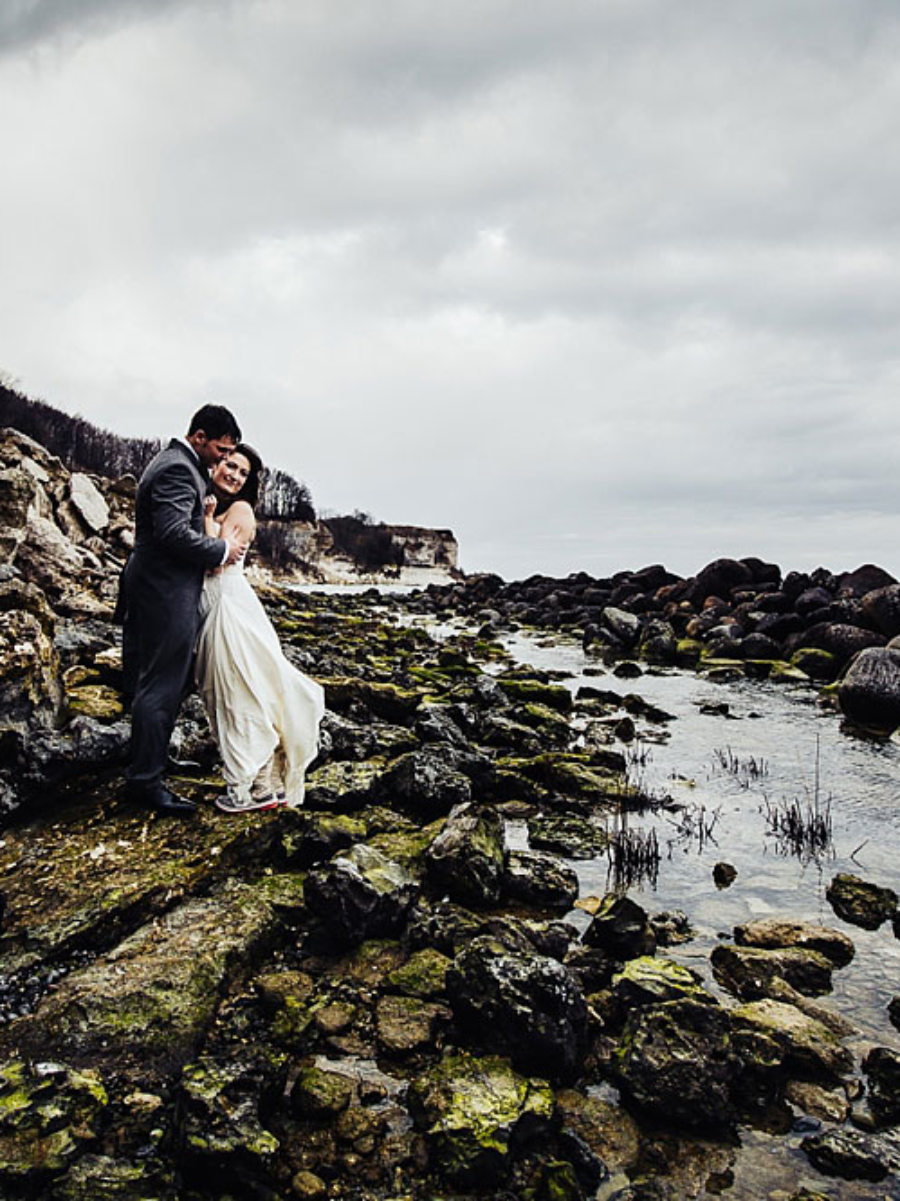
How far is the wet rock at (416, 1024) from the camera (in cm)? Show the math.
Edge pixels: (374, 1016), (450, 1016)
True span ≈ 36.0 cm
Span in the image = 450 − 374 = 76 px
Focal length ≈ 770 px
Depth = focal length × true span ÷ span in the image = 770 × 36.0 ÷ 76 = 364.7 cm
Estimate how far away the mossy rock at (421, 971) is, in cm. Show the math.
Edge pixels: (384, 979), (446, 979)
True span ≈ 31.9 cm
Span in the image = 446 − 384 = 62 px
Depth = focal length × true span ÷ span in the image = 770 × 31.9 ÷ 62 = 396.2 cm
